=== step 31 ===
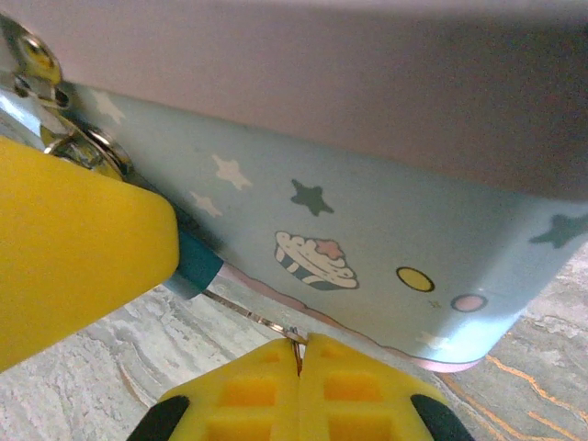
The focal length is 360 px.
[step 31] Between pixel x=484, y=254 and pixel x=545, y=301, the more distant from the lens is pixel x=545, y=301.
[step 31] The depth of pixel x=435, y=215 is 0.045 metres.
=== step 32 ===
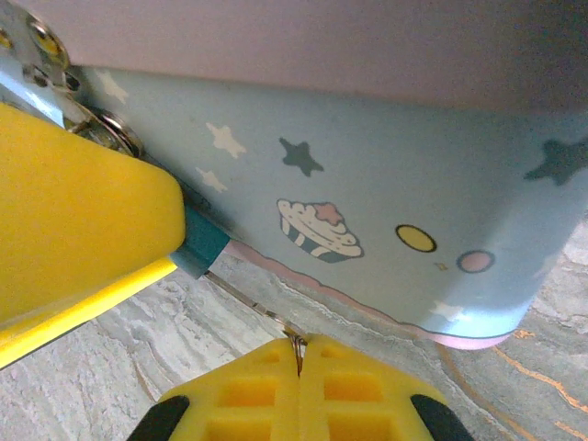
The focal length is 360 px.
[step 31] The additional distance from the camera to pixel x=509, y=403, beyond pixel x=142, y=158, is 0.055 metres.
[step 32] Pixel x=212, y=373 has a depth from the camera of 0.073 metres.
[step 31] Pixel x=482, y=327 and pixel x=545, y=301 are 0.087 metres apart.
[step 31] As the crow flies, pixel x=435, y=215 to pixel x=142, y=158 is 0.053 metres.
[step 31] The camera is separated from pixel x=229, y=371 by 0.074 metres.
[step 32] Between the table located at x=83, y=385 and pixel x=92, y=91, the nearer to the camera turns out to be pixel x=92, y=91.
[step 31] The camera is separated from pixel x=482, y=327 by 0.063 metres.
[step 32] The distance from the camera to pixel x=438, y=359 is 0.124 metres.
